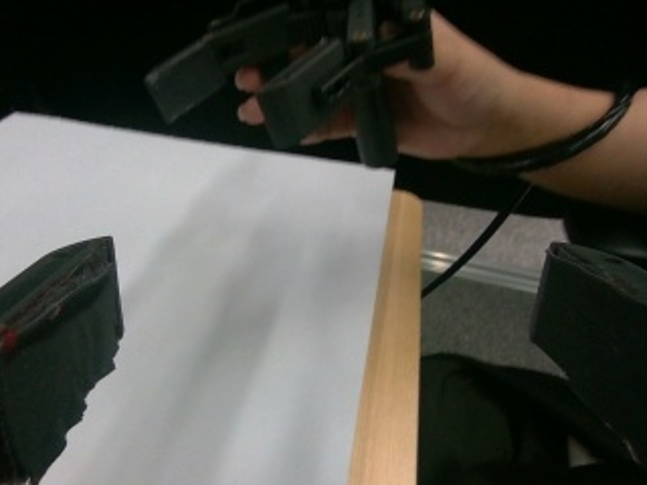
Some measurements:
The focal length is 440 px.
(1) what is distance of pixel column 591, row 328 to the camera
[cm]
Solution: 8.2 cm
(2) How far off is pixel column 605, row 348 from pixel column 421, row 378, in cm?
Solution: 28.0 cm
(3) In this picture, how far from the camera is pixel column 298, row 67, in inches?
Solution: 6.1 in
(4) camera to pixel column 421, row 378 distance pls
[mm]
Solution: 344 mm
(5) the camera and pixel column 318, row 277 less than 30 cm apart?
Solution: no
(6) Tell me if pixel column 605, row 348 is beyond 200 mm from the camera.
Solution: no
